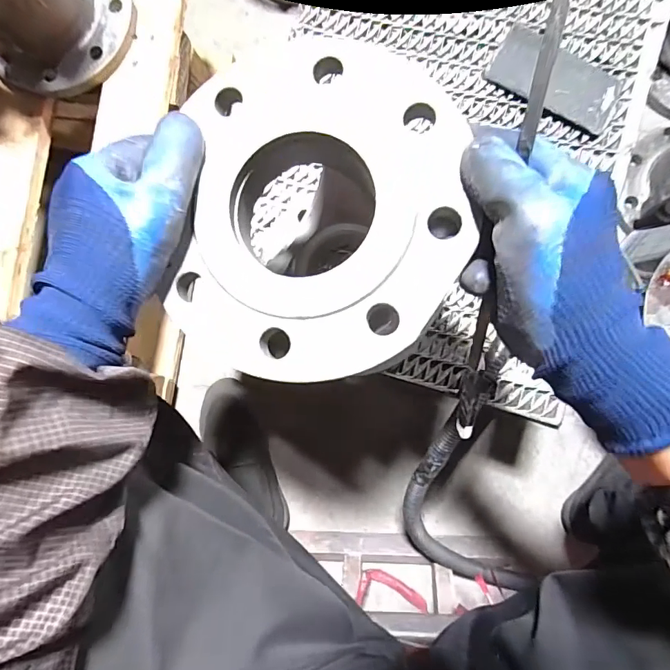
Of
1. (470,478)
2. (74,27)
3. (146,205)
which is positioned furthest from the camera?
(470,478)

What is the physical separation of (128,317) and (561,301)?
21.2cm

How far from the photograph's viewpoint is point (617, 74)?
45.8 cm

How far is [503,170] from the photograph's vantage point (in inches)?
7.99

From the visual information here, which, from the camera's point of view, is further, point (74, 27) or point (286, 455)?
point (286, 455)

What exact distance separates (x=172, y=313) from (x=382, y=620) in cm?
48.2

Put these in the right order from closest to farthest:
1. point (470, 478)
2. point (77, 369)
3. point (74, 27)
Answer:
point (77, 369) < point (74, 27) < point (470, 478)

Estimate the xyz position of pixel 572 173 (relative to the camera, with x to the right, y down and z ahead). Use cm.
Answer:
(11.0, -7.5, 20.5)

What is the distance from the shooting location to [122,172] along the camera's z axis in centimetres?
24.5

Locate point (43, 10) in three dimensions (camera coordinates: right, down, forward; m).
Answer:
(-0.306, -0.341, 0.465)

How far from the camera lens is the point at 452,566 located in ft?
1.900

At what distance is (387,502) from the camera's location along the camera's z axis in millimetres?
659

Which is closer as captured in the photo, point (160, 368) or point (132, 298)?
point (132, 298)

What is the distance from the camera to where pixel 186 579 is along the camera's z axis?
0.292 m

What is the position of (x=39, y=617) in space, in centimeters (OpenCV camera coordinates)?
(-14.0, 13.4, 21.1)

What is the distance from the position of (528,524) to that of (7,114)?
877 mm

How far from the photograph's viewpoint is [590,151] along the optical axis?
0.458 meters

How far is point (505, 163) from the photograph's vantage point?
0.672 feet

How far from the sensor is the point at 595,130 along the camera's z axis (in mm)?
453

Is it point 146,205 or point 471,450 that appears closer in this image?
point 146,205

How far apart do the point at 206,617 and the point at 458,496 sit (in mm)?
453

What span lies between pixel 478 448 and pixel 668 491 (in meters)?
0.470

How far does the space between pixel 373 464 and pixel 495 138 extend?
536 millimetres
